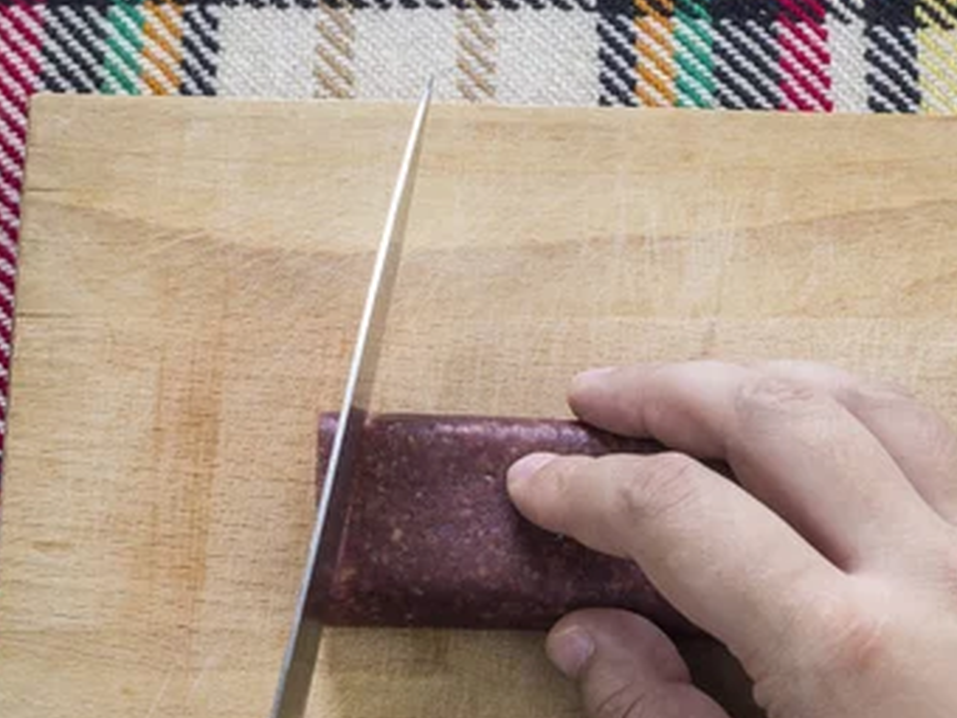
What's the actual width across the cured sausage at column 468, row 530? Round it. Tell me briefly.
=> To fit around the cured sausage at column 468, row 530, the fingers should spread 4 centimetres.
